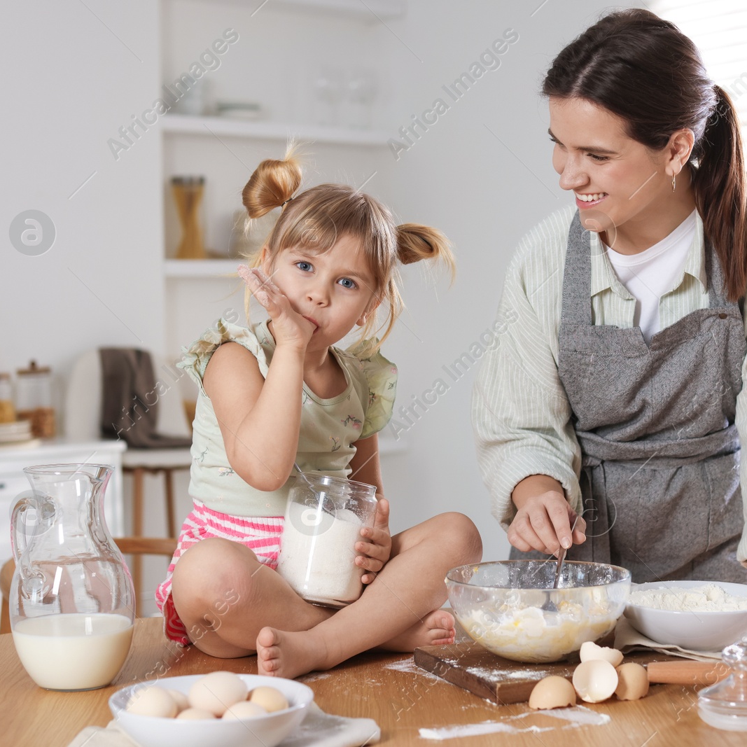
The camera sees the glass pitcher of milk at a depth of 1.76 meters.
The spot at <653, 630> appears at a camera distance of 1.82 meters.
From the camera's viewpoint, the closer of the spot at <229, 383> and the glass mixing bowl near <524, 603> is the glass mixing bowl near <524, 603>.
